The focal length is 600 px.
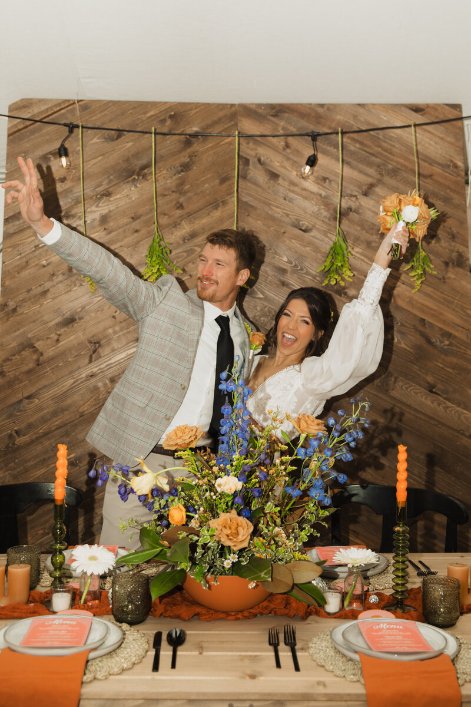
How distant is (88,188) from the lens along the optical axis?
3.04 m

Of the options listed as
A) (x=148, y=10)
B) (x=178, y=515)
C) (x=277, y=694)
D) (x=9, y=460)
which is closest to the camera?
(x=277, y=694)

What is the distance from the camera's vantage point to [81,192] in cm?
304

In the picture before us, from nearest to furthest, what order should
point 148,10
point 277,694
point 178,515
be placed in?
point 277,694 < point 178,515 < point 148,10

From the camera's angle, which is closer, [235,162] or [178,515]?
[178,515]

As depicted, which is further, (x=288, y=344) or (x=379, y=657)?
(x=288, y=344)

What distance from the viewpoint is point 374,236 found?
305cm

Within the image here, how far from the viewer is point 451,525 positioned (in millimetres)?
2170

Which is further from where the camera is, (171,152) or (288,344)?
(171,152)

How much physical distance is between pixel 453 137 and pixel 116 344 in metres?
2.02

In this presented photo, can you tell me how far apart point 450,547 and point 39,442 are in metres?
1.97

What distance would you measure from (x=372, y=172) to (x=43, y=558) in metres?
2.38

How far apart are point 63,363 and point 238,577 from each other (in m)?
1.96

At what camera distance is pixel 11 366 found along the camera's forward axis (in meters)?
3.01

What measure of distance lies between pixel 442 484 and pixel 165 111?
2.37 meters

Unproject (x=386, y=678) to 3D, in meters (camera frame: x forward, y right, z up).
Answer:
(1.10, 0.28, -0.60)

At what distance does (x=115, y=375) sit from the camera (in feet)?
9.93

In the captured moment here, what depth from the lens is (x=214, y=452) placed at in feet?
8.61

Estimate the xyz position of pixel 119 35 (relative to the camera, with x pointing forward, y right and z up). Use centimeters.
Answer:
(242, -47, 128)

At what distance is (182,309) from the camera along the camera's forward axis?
8.33 feet

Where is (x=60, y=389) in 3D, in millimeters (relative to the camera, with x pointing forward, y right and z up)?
(3025, -880, -183)

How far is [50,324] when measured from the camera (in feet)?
9.93

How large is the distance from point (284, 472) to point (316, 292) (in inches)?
54.6
